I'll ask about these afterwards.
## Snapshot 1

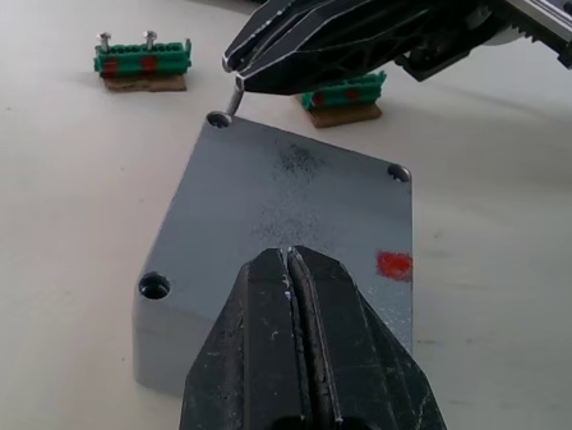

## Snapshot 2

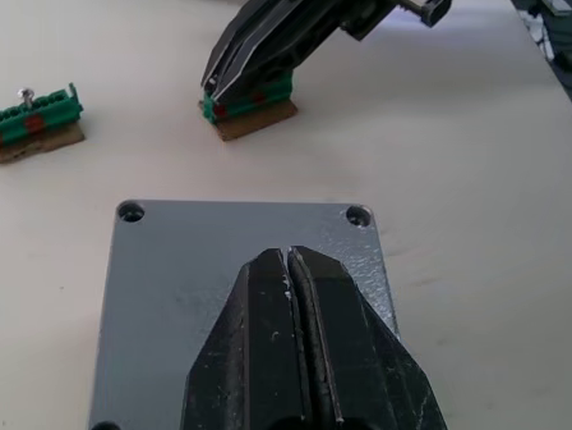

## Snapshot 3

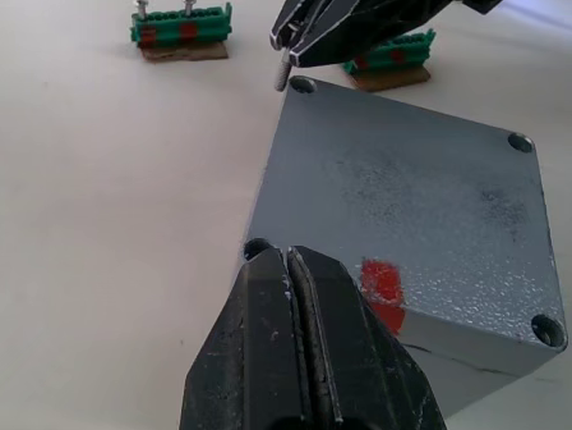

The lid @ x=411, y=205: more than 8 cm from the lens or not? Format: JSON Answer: {"answer": true}
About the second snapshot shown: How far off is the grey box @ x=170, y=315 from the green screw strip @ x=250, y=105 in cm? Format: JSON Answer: {"answer_cm": 14.7}
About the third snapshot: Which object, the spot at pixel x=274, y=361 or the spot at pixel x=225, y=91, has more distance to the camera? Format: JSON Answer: {"answer": "spot at pixel x=225, y=91"}
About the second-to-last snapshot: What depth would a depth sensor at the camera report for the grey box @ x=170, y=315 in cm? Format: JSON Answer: {"answer_cm": 12.5}
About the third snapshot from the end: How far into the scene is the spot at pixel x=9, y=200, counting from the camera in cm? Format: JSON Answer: {"answer_cm": 19.9}
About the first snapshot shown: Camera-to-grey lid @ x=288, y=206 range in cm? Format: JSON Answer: {"answer_cm": 14.8}
